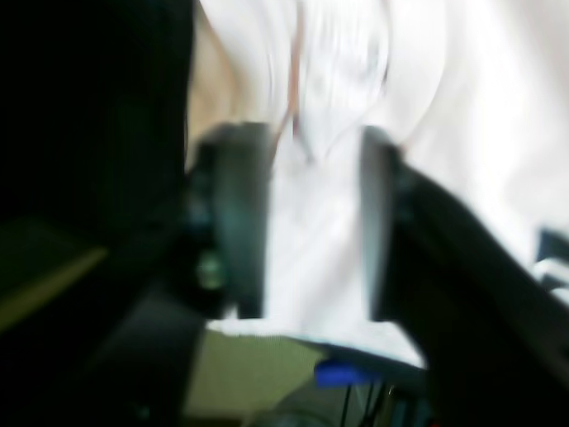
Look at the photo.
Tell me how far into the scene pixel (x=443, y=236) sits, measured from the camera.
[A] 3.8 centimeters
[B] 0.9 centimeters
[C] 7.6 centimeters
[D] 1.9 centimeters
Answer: [C]
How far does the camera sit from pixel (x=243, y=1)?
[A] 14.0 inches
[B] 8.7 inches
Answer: [B]
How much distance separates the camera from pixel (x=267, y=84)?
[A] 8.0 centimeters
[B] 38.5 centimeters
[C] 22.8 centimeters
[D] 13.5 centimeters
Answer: [C]
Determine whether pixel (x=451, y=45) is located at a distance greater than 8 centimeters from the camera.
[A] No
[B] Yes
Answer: [B]
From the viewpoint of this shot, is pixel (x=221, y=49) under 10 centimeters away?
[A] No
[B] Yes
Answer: [A]
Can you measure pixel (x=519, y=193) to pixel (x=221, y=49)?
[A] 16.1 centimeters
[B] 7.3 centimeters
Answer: [A]
